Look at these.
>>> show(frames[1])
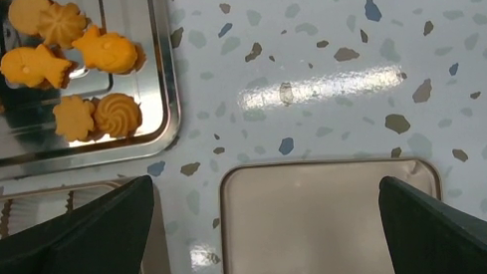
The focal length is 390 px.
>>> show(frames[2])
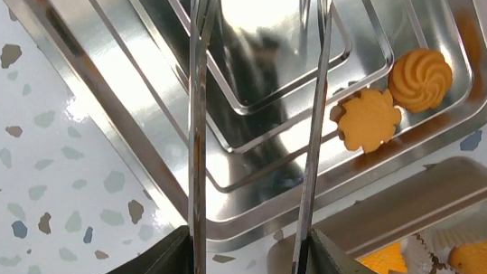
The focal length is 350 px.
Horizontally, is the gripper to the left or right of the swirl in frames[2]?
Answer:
left
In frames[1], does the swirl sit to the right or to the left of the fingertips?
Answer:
left
